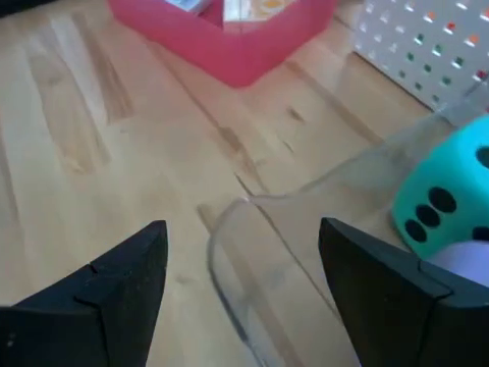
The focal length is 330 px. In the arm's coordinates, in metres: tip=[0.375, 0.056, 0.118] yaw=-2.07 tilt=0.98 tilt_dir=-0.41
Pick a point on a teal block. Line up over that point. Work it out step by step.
Teal block: at (471, 197)
Where the gripper would land: (261, 326)
Offset right in the picture ~ 0.115 m
Offset up in the picture ~ 0.047 m
Picture right, in the arm's axes = (cos(yaw), sin(yaw)) = (cos(-2.07), sin(-2.07)) = (-0.479, -0.878)
Picture up, in the arm's axes = (-sin(yaw), cos(yaw)) = (0.878, -0.479)
Move = offset right * picture right + offset up * picture up = 0.115 * (-0.479, -0.878) + 0.047 * (0.878, -0.479) = (-0.014, -0.123) m
Goal = tip + move = (0.375, 0.056) + (-0.014, -0.123) = (0.361, -0.067) m
Length of the move = sqrt((-0.014)**2 + (-0.123)**2) = 0.124 m
Lined up to begin with (within 0.02 m)? 0.124 >= 0.02, so no
